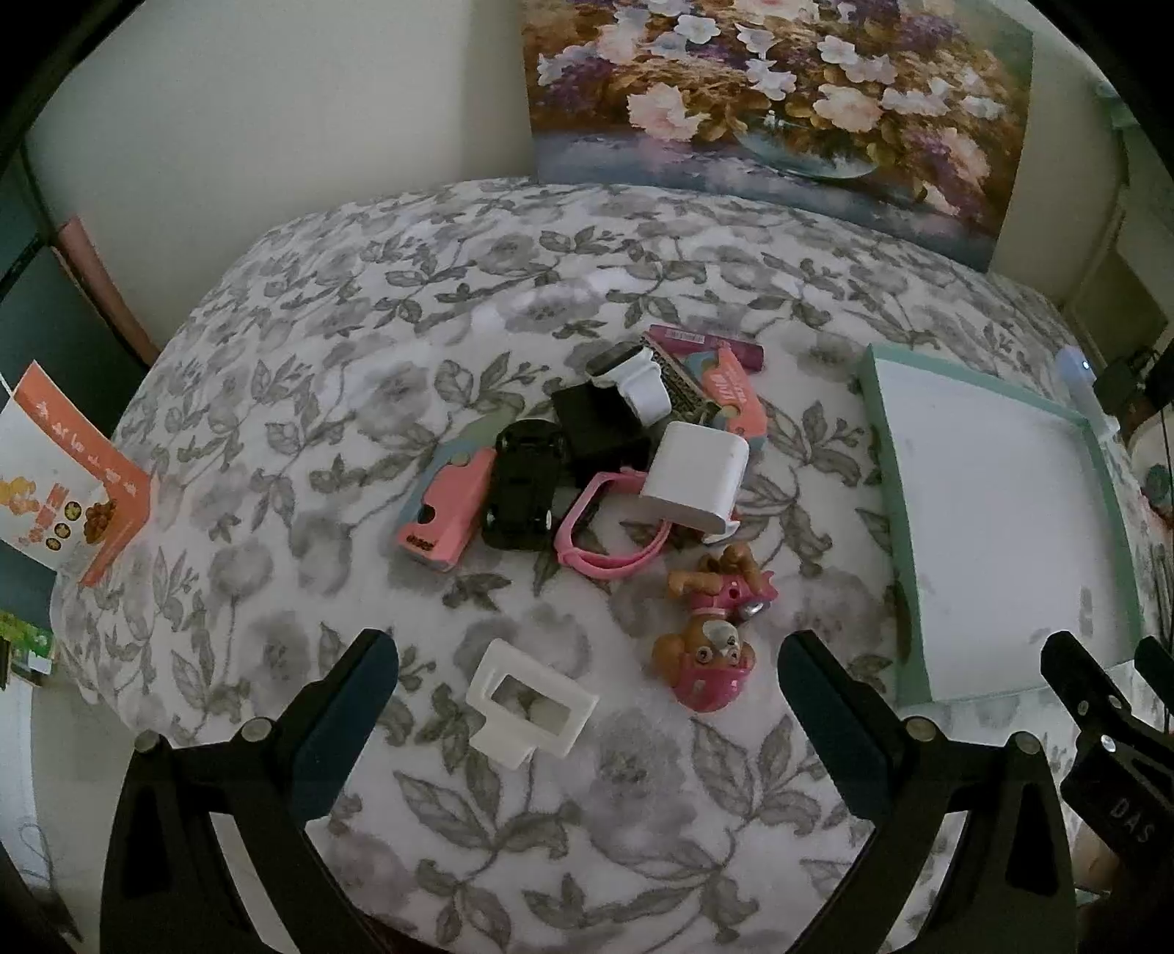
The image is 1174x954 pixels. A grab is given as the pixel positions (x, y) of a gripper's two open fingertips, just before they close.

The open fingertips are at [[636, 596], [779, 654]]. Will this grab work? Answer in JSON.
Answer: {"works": true}

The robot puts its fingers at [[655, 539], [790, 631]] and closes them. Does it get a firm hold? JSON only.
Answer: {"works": false, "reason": "blocked"}

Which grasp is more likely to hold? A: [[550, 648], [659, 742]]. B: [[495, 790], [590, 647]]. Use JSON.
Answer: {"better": "B", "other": "finger_hits_object"}

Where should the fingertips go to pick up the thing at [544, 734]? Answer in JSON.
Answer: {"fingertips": [[464, 672], [598, 752]]}

